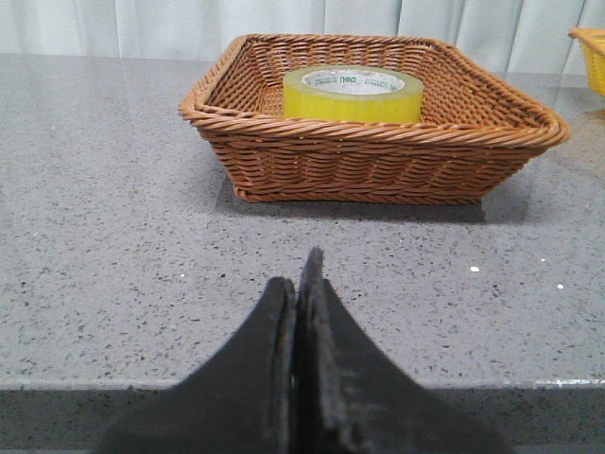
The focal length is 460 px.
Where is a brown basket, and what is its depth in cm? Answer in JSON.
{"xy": [379, 161], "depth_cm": 28.0}
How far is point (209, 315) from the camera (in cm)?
21.6
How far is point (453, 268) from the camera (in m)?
0.258
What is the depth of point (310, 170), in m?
0.291
